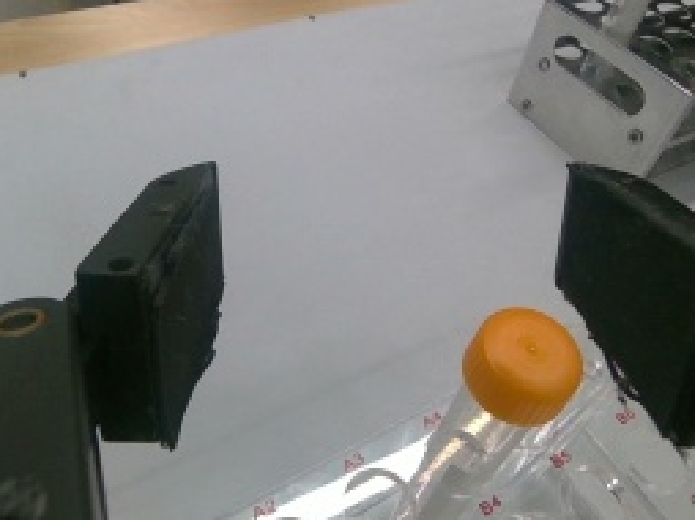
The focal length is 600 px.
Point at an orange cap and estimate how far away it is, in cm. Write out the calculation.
Pixel: (521, 354)
Edge pixels: (493, 411), (553, 320)
Apparent size = sqrt((553 - 493)^2 + (411 - 320)^2) = 109 px
True size ≈ 2.1 cm
Depth = focal length * true size / apparent size = 600 * 2.1 / 109 = 11.6 cm
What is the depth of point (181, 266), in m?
0.08
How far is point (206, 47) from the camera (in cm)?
39.8
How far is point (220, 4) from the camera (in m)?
0.48
